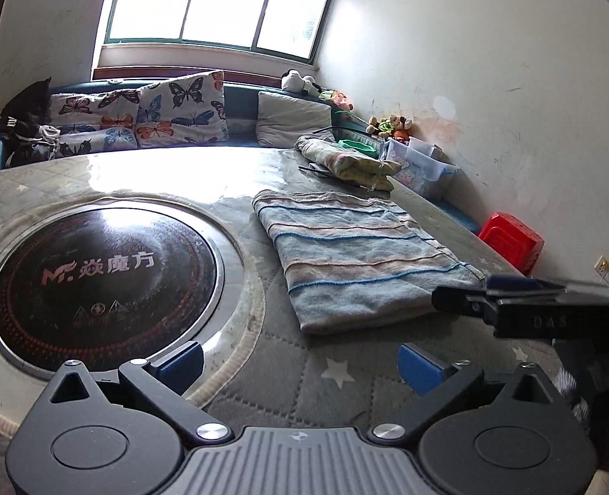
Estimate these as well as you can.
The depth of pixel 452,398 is 7cm.
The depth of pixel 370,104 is 235cm.
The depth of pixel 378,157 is 202cm.
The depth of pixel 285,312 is 25cm.
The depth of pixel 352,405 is 18cm.
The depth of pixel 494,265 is 45cm.
